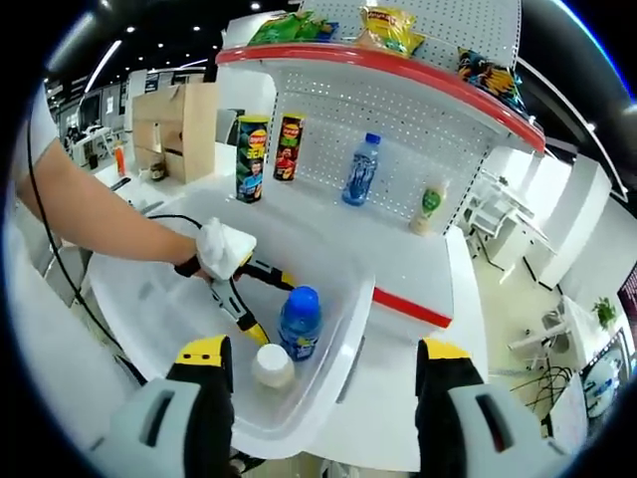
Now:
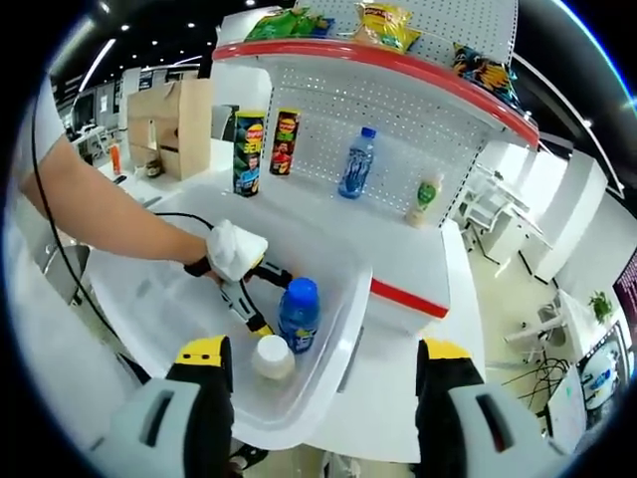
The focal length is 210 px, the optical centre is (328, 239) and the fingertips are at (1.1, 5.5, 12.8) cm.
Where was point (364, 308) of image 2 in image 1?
[366, 316]
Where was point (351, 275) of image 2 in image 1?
[353, 284]
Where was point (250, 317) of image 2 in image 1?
[240, 316]
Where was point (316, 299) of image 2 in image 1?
[317, 308]
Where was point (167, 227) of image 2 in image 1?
[161, 229]
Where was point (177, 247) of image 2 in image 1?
[171, 249]
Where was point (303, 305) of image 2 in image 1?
[304, 314]
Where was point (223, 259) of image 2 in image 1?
[211, 257]
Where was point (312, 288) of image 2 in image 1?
[313, 297]
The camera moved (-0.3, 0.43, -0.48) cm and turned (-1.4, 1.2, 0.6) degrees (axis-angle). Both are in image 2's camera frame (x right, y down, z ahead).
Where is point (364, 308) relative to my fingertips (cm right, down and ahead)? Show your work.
In image 1: (366, 316)
Lens distortion: small
Without the rotation = (366, 316) rotated by (1.4, -1.2, -0.6) degrees = (362, 310)
Shift in x = 362 − 364 = -2 px, too small to triangulate
Depth ≈ 25.0 cm
Right of the camera ≈ 4.5 cm
Down from the camera ≈ 8.6 cm
Offset = (right, down, depth) − fingertips = (4.5, 8.6, 25.0) − (1.1, 5.5, 12.8) = (3.4, 3.1, 12.2) cm
Between the fingers? no
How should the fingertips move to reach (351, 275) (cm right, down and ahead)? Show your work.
In image 1: (353, 284)
Lens distortion: small
Without the rotation = (353, 284) rotated by (1.4, -1.2, -0.6) degrees = (349, 278)
Shift in y = 278 − 275 = 3 px, too small to triangulate
Depth ≈ 31.7 cm
Right of the camera = (x − centre x) × depth ÷ focal length = (351 − 328) × 31.7 ÷ 210 = 3.5 cm
Down from the camera = (y − centre y) × depth ÷ focal length = (275 − 239) × 31.7 ÷ 210 = 5.4 cm
Offset = (right, down, depth) − fingertips = (3.5, 5.4, 31.7) − (1.1, 5.5, 12.8) = (2.4, -0.1, 18.9) cm
Between the fingers? no
